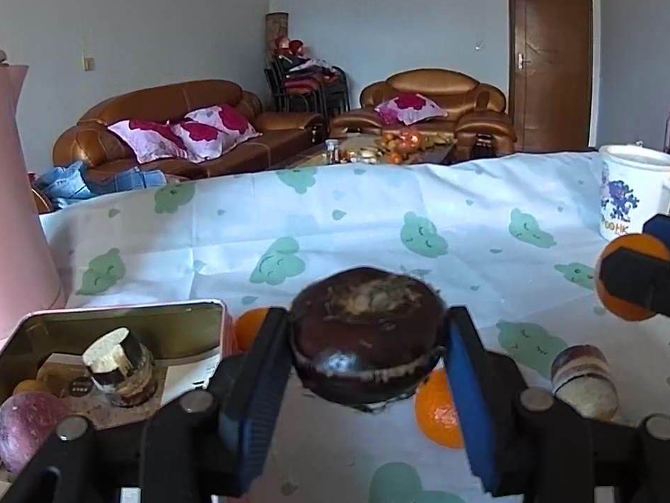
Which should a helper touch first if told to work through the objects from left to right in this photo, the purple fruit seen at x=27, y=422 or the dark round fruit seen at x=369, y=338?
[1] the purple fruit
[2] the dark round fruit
1
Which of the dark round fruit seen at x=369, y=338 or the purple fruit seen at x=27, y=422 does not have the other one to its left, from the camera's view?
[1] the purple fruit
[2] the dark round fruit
1
